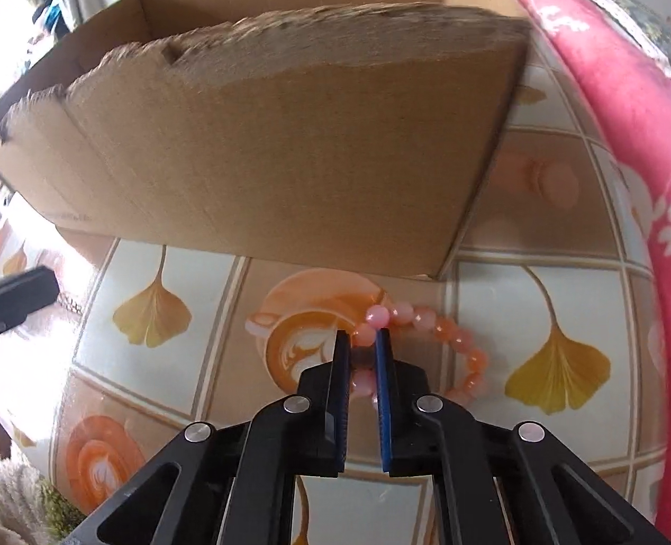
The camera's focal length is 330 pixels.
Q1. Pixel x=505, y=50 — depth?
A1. ~45 mm.

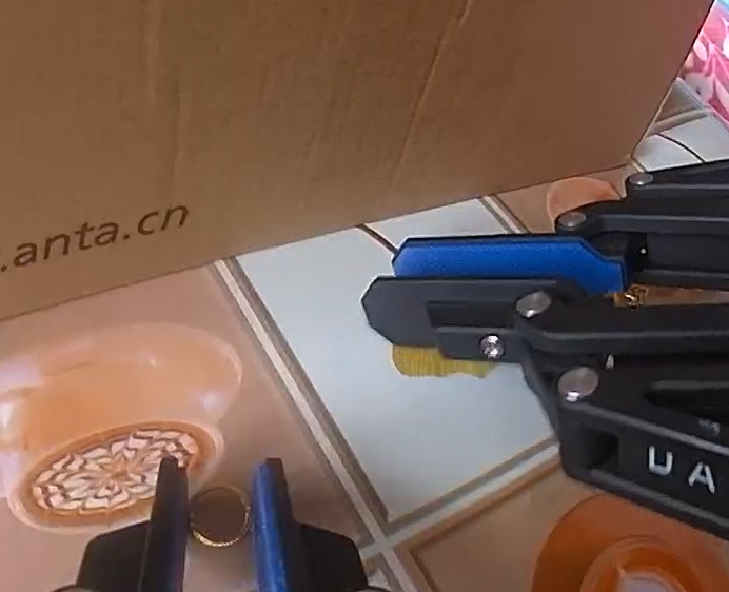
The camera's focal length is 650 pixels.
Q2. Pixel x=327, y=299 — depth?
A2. ~168 mm.

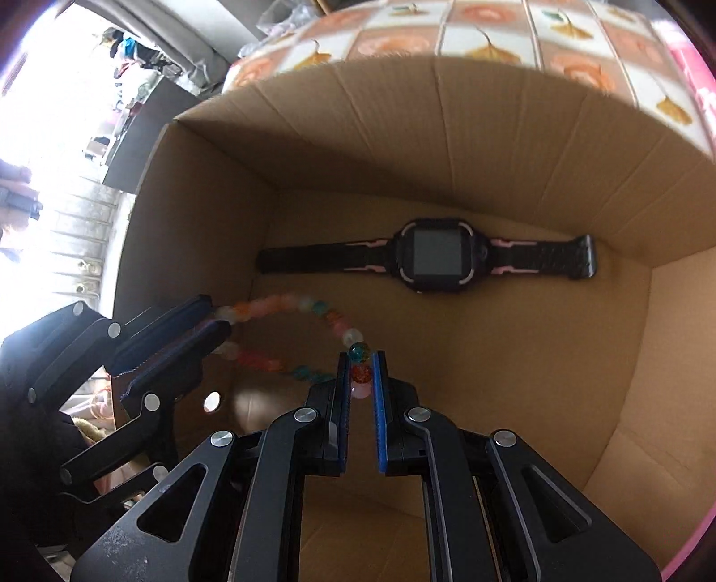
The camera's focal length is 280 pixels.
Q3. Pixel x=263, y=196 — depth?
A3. ~186 mm.

